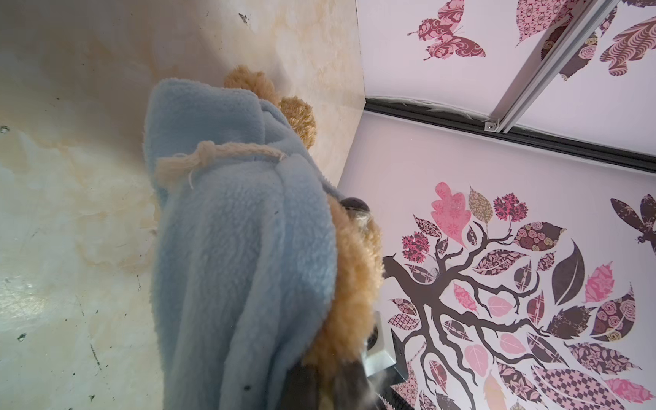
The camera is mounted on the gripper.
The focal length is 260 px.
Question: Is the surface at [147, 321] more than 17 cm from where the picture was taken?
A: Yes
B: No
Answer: A: Yes

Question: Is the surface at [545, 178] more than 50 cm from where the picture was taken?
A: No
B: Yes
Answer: B: Yes

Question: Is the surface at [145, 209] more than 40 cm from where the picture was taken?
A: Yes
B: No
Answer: B: No

